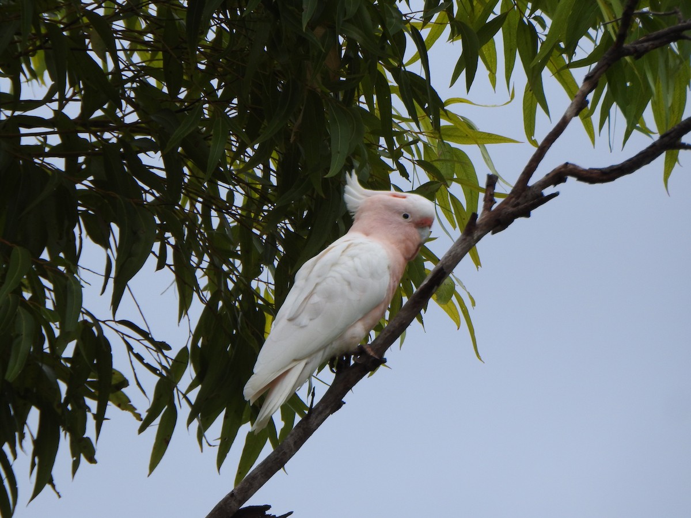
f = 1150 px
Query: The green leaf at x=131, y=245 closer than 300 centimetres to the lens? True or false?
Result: true
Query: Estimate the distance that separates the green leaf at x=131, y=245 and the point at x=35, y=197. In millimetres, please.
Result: 143 millimetres
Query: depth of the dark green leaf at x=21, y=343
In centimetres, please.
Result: 145.5 centimetres
